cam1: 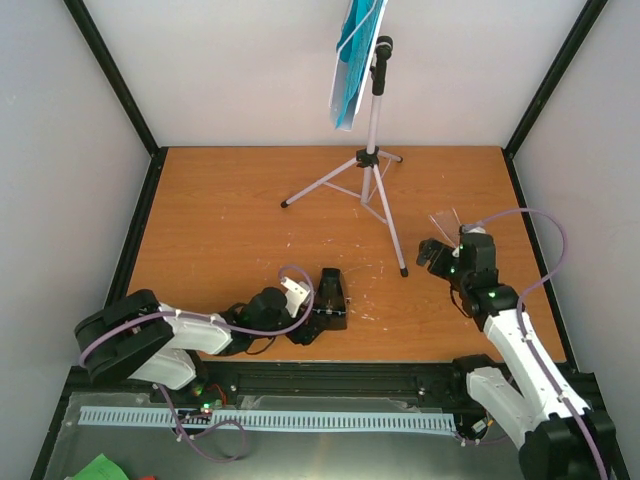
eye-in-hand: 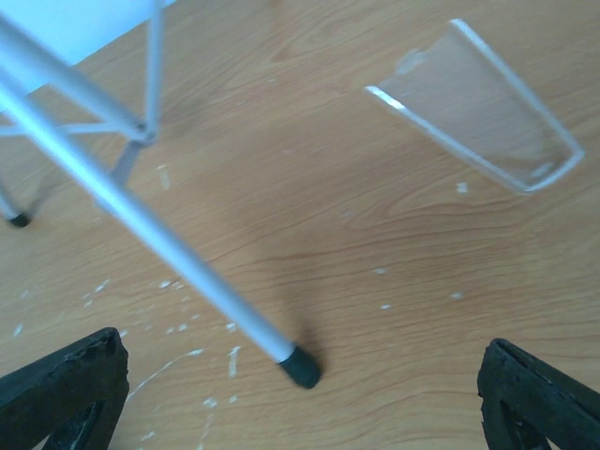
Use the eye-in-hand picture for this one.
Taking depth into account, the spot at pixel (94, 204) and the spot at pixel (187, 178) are 126 mm apart.
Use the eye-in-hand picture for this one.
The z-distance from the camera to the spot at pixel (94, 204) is 391 mm.
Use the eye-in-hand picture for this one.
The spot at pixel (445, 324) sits 210 mm from the camera.
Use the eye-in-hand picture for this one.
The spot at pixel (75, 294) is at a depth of 353 mm.
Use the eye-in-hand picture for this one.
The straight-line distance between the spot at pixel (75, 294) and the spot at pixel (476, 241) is 355 mm.
